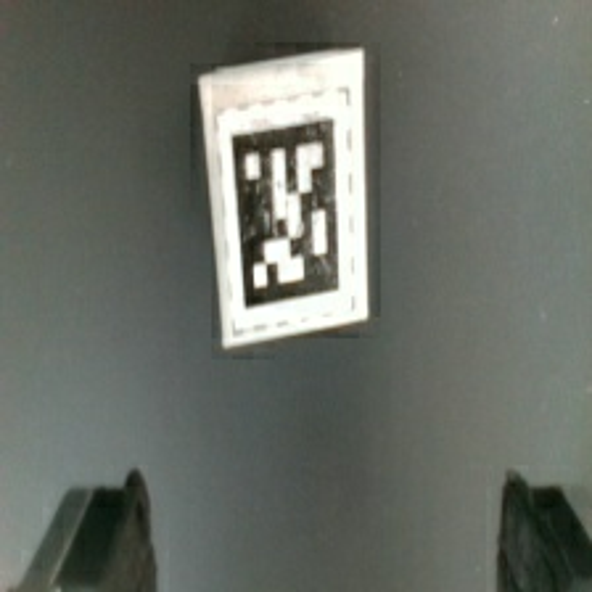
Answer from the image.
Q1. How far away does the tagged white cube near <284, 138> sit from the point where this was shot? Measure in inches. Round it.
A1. Approx. 3 in

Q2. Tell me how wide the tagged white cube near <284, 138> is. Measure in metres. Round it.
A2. Approx. 0.03 m

